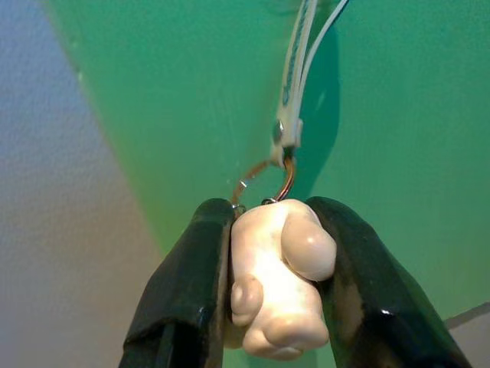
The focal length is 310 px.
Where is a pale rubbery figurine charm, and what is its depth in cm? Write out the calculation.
Location: (283, 251)
Edges: (233, 279), (322, 280)
Size in pixels = sqrt((322 - 233)**2 + (280 - 279)**2) = 89 px
Physical size ~ 2.1 cm
Distance = focal length * physical size / size in pixels = 310 * 2.1 / 89 = 7.3 cm
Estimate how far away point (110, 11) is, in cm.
9.8
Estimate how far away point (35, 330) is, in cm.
16.5
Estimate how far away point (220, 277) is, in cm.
6.3
